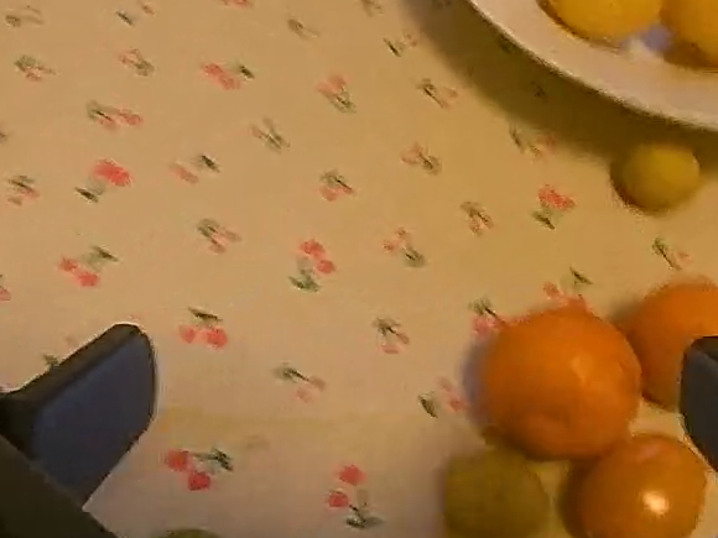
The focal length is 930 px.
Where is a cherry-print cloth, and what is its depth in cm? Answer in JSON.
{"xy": [208, 103], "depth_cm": 32.7}
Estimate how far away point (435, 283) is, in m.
0.288
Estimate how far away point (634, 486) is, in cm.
22.1
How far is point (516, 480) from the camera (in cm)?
22.3
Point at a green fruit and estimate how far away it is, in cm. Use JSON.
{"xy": [497, 505], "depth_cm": 21.9}
